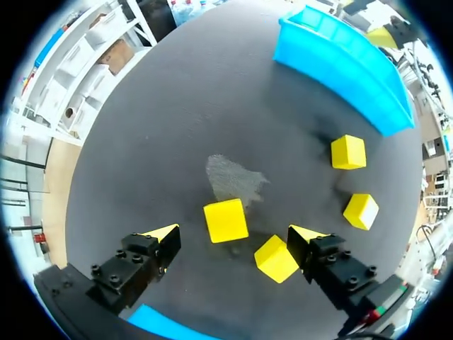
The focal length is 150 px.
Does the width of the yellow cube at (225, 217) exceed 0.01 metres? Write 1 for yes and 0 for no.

1

